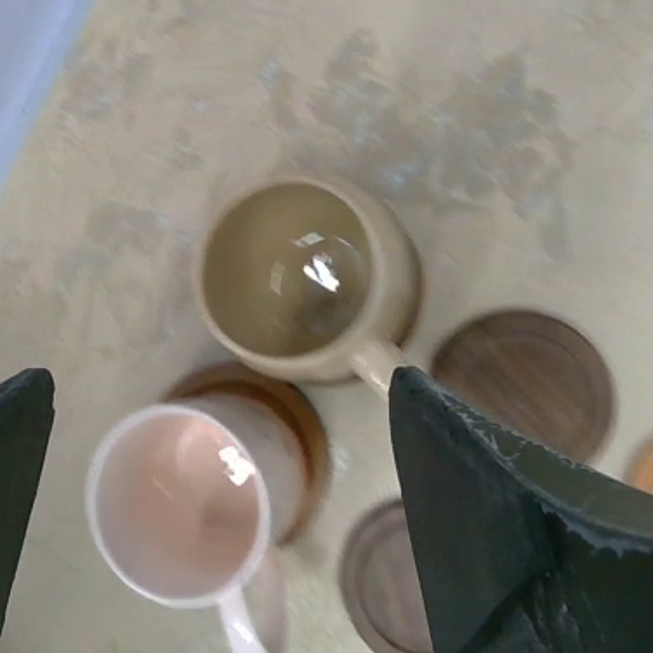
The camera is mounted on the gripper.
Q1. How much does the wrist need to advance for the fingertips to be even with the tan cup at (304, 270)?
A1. 6.9 in

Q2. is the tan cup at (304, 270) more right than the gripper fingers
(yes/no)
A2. Yes

